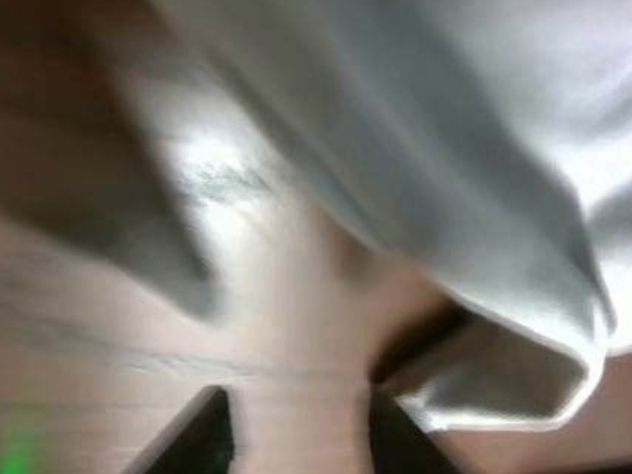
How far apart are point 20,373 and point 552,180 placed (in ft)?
0.366

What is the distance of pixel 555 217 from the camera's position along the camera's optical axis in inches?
3.62

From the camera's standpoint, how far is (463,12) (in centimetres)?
6.2

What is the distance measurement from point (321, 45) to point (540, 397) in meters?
0.116

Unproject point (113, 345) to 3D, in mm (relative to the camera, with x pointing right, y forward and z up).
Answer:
(-42, 99, -23)

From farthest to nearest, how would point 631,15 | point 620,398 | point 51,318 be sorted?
point 620,398 > point 51,318 > point 631,15

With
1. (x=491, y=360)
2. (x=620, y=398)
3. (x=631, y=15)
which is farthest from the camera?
(x=620, y=398)

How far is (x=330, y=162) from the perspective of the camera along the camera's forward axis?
0.244 ft

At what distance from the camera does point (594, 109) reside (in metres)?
0.077

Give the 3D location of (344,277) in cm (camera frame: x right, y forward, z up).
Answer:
(0.6, 10.2, -0.8)

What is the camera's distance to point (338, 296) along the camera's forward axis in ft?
0.347

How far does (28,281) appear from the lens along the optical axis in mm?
82

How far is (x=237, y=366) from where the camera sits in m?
0.116

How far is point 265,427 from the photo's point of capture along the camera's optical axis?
0.144 metres

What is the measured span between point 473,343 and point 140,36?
0.351 feet

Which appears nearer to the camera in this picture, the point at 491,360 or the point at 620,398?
the point at 491,360

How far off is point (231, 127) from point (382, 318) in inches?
2.56

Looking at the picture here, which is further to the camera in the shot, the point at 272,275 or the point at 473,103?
the point at 272,275

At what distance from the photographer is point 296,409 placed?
0.140 m

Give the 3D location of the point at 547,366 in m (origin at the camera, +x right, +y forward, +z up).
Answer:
(0.061, 0.128, -0.034)

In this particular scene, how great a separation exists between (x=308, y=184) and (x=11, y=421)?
93 millimetres
